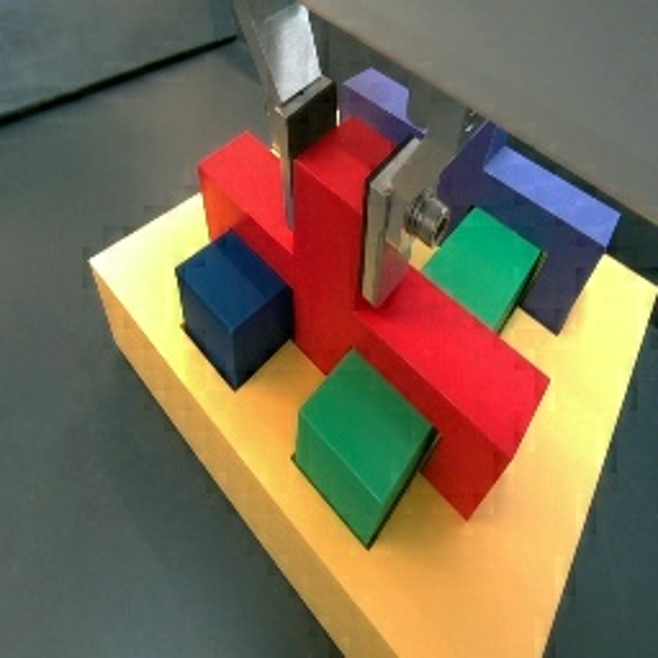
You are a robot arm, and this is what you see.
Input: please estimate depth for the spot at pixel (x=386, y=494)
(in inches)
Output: 5.0 in
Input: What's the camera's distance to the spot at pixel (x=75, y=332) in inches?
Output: 9.7 in
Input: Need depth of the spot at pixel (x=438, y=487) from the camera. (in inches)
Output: 6.2 in
